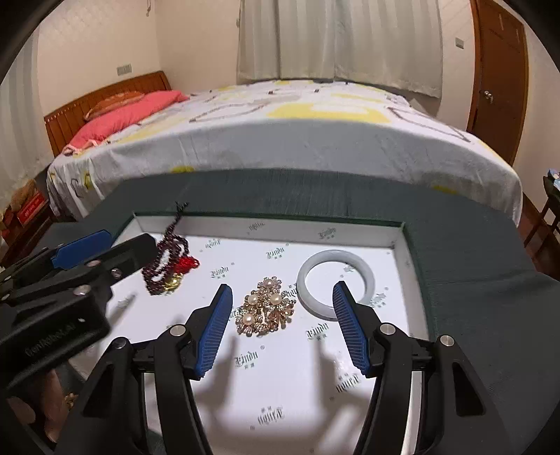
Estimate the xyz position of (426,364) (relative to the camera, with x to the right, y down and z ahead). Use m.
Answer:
(0.057, 0.052, 0.059)

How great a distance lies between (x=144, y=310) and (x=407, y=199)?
1.237 feet

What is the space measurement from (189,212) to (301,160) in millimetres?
237

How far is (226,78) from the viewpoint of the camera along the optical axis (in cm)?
146.6

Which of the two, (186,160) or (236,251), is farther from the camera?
(186,160)

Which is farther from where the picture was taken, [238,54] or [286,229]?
[238,54]

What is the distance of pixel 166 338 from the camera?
67 millimetres

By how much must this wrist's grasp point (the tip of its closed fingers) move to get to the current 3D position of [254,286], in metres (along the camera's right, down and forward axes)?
(-0.026, 0.010, 0.059)

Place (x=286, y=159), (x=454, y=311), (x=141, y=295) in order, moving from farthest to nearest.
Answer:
(x=286, y=159)
(x=141, y=295)
(x=454, y=311)

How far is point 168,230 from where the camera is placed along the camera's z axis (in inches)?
8.62

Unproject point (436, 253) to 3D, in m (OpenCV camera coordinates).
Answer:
(0.181, 0.022, 0.205)

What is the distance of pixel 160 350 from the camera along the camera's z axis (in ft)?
0.198

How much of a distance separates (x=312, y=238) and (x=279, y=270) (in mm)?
47

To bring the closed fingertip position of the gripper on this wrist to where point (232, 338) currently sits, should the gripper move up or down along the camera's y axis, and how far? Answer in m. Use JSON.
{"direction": "down", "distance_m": 0.046}

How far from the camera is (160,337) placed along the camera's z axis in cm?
6.7

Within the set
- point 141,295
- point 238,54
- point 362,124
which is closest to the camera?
point 141,295

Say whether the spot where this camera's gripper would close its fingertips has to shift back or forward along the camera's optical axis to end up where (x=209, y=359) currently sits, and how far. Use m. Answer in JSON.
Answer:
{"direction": "back", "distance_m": 0.058}

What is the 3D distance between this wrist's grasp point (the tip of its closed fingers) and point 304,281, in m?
0.055

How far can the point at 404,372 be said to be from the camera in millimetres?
51

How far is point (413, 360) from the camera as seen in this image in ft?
0.197

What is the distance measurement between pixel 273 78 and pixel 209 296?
176.6 cm

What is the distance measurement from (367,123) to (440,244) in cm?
24.1

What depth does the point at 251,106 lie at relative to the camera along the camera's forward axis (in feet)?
1.816

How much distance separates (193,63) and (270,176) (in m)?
1.962

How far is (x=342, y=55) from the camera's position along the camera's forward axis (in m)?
1.124

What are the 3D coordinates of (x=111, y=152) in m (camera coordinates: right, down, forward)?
(-0.553, -0.266, 0.488)

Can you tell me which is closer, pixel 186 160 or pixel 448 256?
pixel 448 256
